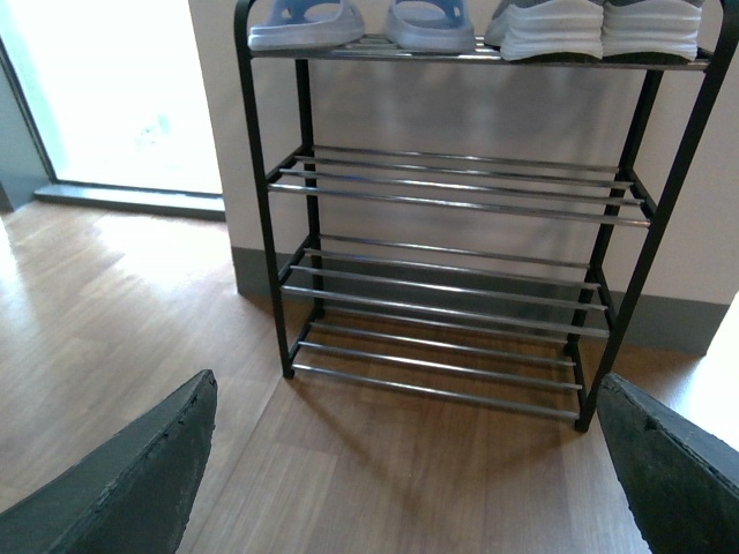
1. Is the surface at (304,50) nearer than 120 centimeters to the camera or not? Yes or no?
Yes.
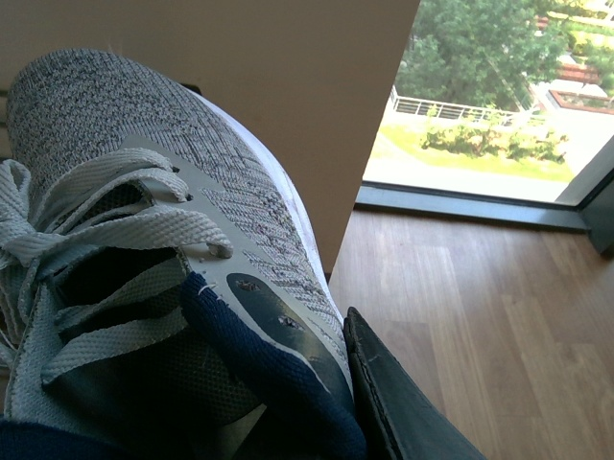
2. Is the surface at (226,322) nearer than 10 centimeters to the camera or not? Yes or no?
Yes.
